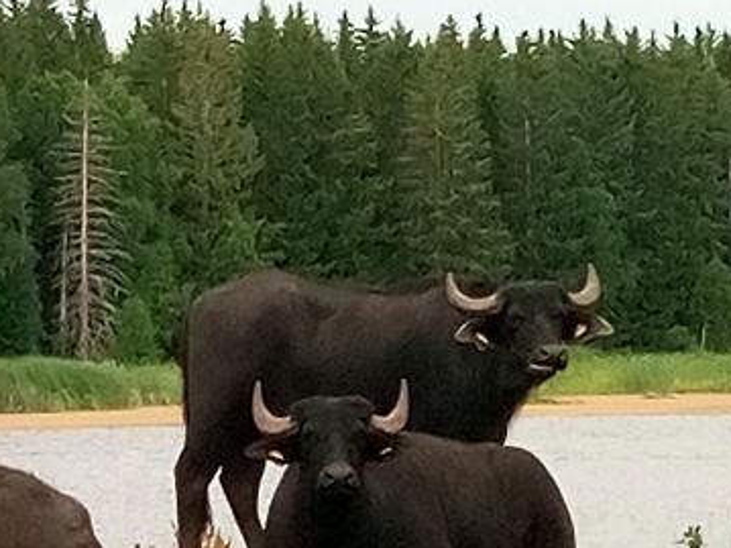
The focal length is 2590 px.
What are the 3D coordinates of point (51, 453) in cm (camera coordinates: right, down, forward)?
(-442, 253, 3640)

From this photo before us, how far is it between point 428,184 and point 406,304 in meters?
55.9

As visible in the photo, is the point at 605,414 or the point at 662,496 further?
the point at 605,414

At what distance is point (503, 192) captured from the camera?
7526 cm

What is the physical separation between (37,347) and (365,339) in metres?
51.3

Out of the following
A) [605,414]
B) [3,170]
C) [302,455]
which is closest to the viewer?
[302,455]

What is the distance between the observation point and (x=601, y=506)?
1135 inches

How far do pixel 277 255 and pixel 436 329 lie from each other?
57195 mm

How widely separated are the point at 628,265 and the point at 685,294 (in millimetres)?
3255

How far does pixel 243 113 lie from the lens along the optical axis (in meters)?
73.9

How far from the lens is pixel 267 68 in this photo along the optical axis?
243ft

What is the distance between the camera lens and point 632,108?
7873cm

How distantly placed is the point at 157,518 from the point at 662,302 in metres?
51.6

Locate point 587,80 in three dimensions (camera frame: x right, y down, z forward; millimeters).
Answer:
(6588, -5741, 77765)

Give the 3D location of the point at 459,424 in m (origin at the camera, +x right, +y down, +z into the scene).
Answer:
(0.51, 0.82, 14.21)

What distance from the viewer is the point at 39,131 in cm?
6922

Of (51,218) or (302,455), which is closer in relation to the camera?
(302,455)

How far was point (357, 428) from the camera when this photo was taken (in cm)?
1253

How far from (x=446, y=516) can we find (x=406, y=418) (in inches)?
26.9

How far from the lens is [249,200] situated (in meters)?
71.3

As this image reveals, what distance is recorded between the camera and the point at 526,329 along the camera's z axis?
13891 millimetres

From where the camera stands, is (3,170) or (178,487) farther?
(3,170)

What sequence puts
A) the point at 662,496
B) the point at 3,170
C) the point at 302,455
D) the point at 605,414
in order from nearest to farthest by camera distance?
the point at 302,455 → the point at 662,496 → the point at 605,414 → the point at 3,170
